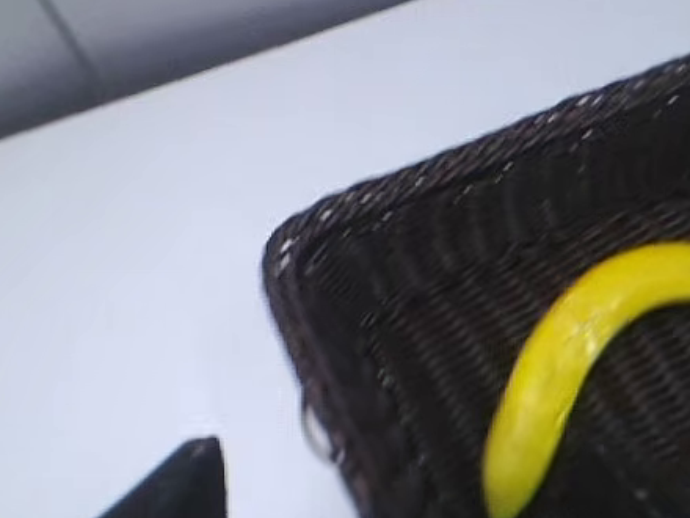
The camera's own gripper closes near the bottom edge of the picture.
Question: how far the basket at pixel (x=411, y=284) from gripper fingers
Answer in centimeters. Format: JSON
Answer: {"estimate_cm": 29.4}

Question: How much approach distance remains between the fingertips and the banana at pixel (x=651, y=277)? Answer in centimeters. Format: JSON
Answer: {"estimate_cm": 25.3}

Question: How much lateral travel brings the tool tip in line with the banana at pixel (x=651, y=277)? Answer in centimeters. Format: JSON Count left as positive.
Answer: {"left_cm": -12.7}

